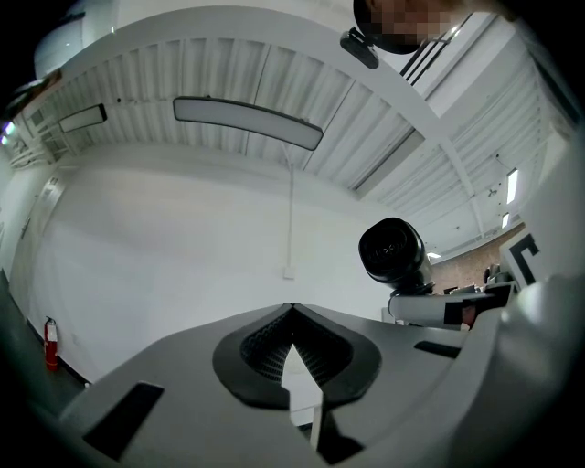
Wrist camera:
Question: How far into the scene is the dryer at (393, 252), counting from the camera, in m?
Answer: around 0.112 m

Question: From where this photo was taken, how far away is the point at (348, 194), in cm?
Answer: around 175.6 cm

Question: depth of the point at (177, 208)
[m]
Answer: around 0.938 m

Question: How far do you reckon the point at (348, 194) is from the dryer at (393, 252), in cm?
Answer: around 185.8 cm

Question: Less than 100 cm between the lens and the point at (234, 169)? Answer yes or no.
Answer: no

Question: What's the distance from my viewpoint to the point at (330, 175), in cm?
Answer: around 165.9 cm

